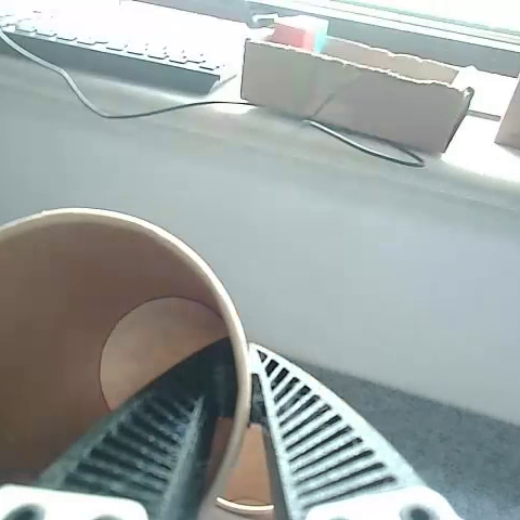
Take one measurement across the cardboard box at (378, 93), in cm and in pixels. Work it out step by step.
Actual size ≈ 18.2 cm
Edges: (243, 63), (465, 113)
Size in the image = √((465 - 243)² + (113 - 63)²) = 228 px
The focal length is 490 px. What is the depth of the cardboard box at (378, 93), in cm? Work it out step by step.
Distance = focal length · actual size / size in the image = 490 · 18.2 / 228 = 39.1 cm
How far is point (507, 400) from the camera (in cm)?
51.1
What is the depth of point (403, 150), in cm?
39.5
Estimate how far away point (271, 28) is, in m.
0.435
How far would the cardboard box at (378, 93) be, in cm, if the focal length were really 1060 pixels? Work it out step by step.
Distance = focal length · actual size / size in the image = 1060 · 18.2 / 228 = 84.6 cm
